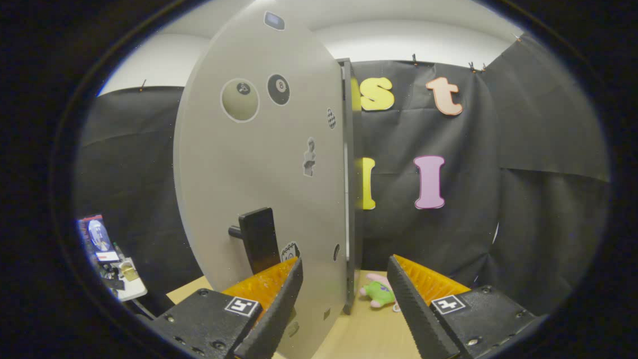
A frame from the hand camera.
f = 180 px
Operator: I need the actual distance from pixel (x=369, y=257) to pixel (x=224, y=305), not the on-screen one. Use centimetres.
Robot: Approximately 101.8 centimetres
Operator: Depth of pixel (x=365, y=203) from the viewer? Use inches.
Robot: Approximately 36.0 inches
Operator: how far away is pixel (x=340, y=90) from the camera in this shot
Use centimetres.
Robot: Approximately 38.5 centimetres
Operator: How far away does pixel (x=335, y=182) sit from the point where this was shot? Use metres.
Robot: Approximately 0.364 metres
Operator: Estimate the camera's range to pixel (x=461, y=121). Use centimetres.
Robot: Approximately 66.8 centimetres
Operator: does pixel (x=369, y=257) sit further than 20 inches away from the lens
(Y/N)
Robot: Y
